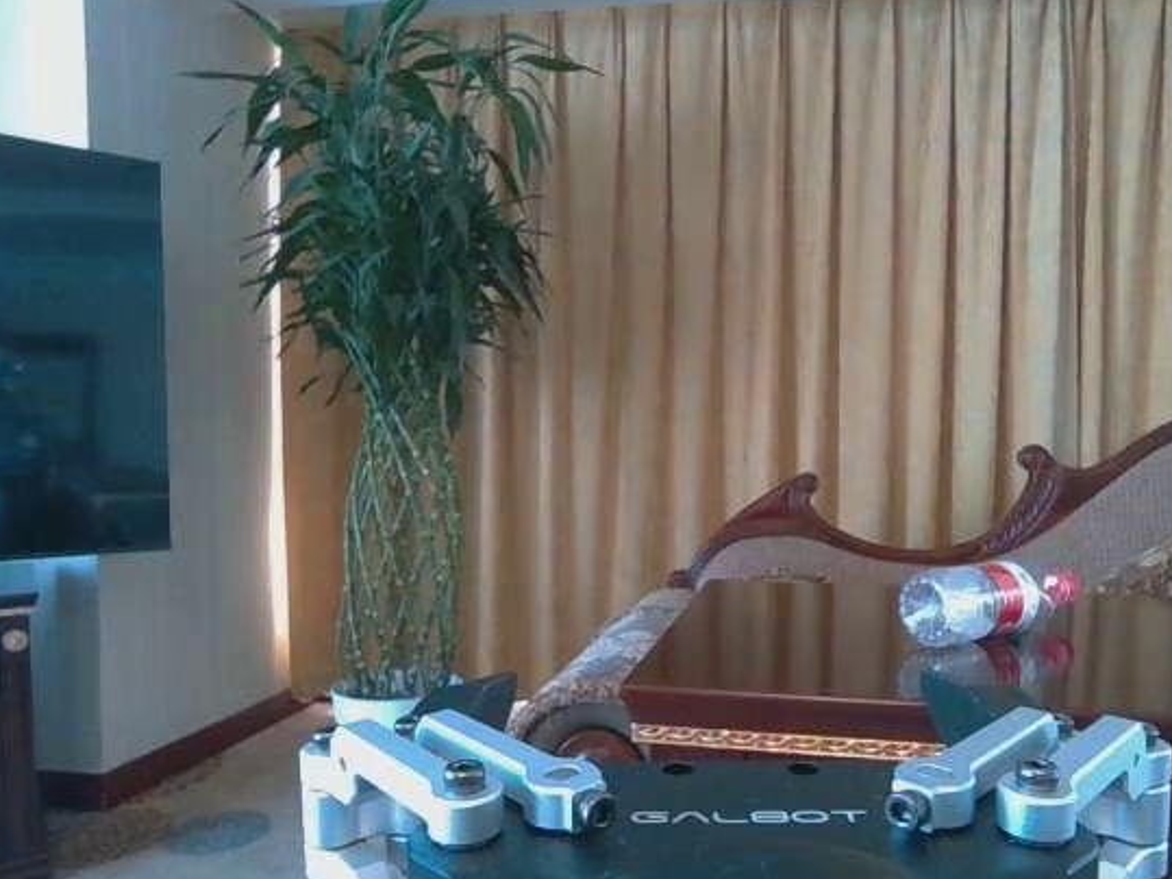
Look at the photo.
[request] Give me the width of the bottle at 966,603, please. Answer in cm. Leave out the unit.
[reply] 6.2
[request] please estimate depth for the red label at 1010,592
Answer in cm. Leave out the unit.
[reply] 72.5
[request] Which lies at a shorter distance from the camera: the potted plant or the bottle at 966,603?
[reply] bottle
